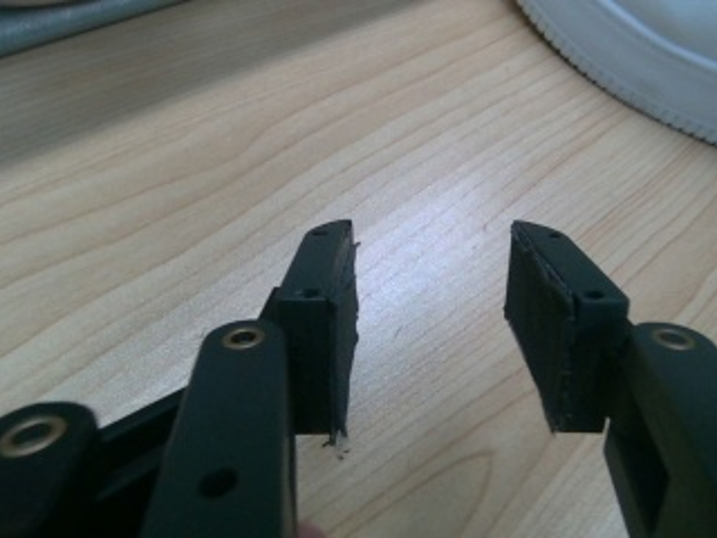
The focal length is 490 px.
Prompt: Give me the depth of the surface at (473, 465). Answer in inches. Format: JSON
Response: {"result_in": 5.0}

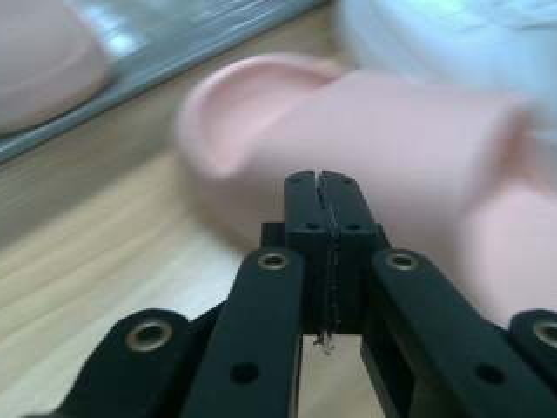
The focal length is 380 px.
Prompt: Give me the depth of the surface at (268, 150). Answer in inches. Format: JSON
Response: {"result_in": 5.4}

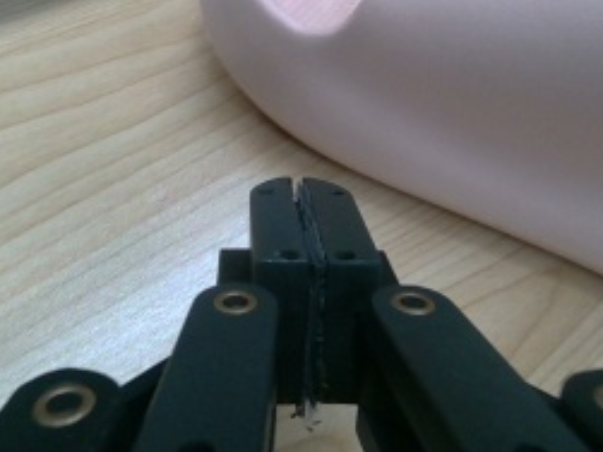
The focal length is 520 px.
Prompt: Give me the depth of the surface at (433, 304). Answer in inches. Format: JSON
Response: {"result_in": 3.1}

